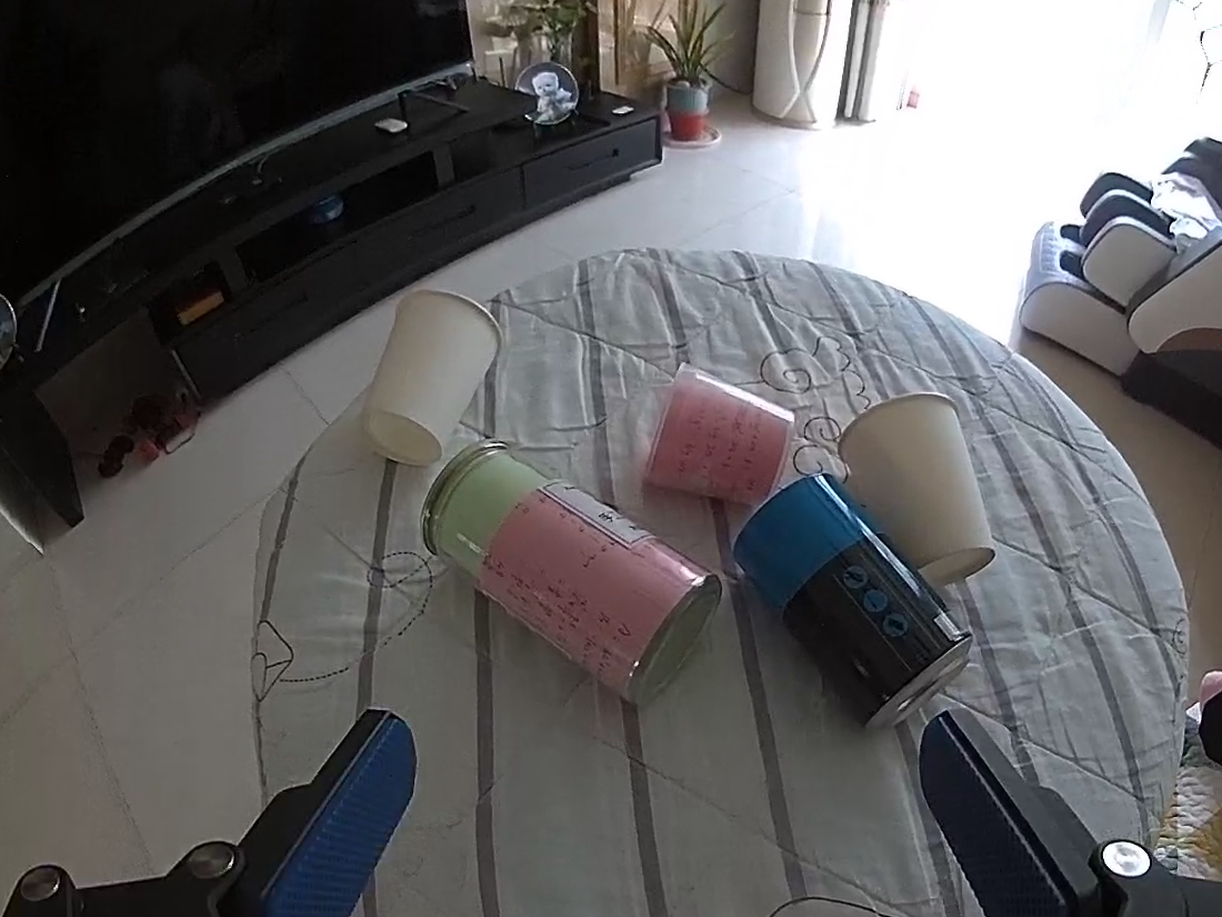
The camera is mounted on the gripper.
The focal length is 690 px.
Query: For a person standing opposite the camera and facing it, which side of the pink-labelled jar at (x=723, y=440) is the white paper cup at (x=440, y=349) on from their point of view, left or right?
Result: Right
Query: If the pink-labelled jar at (x=723, y=440) were exchanged with the white paper cup at (x=440, y=349), would the pink-labelled jar at (x=723, y=440) have to travel leftward in the camera's view?
Result: Yes
